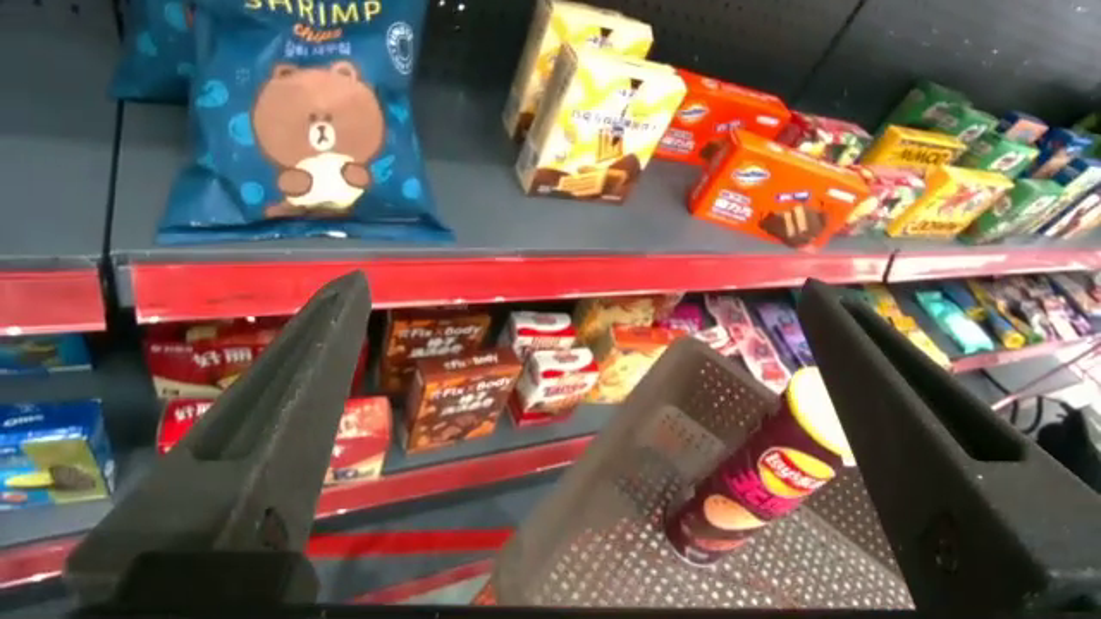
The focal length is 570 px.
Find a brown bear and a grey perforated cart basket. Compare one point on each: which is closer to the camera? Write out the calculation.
Brown bear: at (303, 112), depth ≈ 35.2 cm
Grey perforated cart basket: at (592, 514), depth ≈ 47.2 cm
Depths: 35.2 < 47.2
Answer: brown bear
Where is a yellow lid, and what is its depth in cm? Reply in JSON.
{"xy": [818, 413], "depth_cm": 35.7}
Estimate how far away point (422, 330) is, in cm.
65.6
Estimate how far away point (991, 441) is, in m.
0.080
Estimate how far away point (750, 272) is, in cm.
61.0
